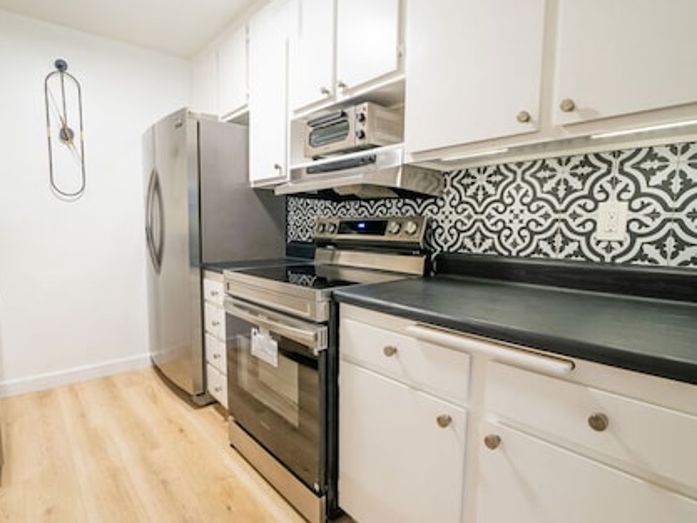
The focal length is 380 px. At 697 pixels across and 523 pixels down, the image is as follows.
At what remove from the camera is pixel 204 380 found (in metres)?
2.32

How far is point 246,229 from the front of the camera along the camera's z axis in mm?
2398

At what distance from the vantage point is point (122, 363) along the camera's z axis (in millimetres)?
2792

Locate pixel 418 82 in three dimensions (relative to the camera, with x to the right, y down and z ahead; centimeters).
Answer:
(24, -63, 138)

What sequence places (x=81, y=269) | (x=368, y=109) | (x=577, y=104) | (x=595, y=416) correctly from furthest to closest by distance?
(x=81, y=269), (x=368, y=109), (x=577, y=104), (x=595, y=416)

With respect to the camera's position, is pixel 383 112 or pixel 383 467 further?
pixel 383 112

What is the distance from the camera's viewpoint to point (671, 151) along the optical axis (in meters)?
1.18

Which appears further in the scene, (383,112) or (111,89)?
(111,89)

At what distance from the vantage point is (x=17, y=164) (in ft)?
7.61

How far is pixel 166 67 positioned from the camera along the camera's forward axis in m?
2.84

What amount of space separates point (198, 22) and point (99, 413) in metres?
2.50

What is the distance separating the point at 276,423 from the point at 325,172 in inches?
44.1

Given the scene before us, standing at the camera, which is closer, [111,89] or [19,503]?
[19,503]

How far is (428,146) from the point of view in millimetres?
1377

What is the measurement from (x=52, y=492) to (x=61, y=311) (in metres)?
1.38

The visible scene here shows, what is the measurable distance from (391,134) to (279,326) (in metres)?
0.94

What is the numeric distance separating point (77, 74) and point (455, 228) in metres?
2.68

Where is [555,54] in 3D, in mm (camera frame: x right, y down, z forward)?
(563, -567, 1092)

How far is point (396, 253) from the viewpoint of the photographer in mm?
1815

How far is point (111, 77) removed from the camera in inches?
103

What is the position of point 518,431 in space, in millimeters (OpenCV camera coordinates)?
(399, 405, 920)

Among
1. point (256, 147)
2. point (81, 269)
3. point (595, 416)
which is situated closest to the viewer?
point (595, 416)

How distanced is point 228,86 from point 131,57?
35.9 inches
